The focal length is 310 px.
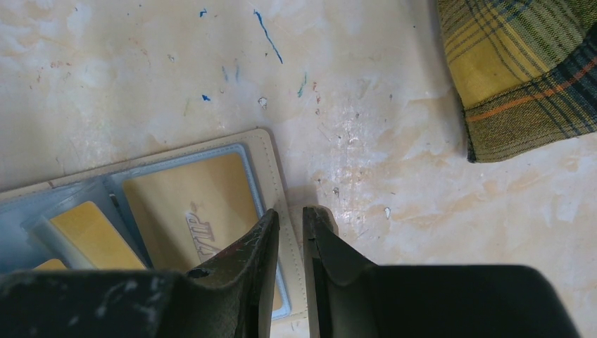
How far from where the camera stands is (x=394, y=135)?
0.150 m

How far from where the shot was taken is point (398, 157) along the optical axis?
153mm

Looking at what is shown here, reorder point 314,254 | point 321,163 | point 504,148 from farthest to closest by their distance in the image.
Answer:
point 321,163, point 504,148, point 314,254

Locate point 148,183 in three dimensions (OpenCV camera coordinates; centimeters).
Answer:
(-7.0, 0.6, 14.1)

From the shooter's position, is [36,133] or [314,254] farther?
[36,133]

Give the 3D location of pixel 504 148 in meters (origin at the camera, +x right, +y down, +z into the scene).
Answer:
(0.085, -0.009, 0.124)

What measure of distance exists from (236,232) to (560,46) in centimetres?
14.4

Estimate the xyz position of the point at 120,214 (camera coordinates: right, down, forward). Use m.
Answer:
(-0.085, 0.021, 0.143)

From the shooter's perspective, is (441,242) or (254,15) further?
(441,242)

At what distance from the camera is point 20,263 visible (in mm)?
145

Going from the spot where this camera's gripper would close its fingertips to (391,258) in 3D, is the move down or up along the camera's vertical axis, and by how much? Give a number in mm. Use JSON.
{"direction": "down", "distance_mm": 28}

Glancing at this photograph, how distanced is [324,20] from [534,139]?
98mm

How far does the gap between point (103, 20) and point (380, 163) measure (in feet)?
0.458

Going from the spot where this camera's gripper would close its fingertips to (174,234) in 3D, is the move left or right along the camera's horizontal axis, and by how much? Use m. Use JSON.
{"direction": "left", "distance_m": 0.056}

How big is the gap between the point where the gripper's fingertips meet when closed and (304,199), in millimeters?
11

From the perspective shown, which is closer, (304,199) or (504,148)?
(504,148)

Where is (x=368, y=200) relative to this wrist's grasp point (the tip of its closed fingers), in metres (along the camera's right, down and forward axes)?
(0.040, -0.005, 0.009)

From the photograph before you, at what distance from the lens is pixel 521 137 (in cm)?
11.8

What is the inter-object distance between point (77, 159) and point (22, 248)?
51mm

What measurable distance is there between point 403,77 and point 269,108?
6.5 centimetres

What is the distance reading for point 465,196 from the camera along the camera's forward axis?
16.2 cm

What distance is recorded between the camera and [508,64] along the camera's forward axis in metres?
0.105

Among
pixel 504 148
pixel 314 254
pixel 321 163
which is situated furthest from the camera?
pixel 321 163

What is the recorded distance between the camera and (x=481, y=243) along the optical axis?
0.559 ft

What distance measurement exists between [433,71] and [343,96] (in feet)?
0.147

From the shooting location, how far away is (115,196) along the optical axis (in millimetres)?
142

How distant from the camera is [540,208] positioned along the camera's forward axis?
16.8 cm
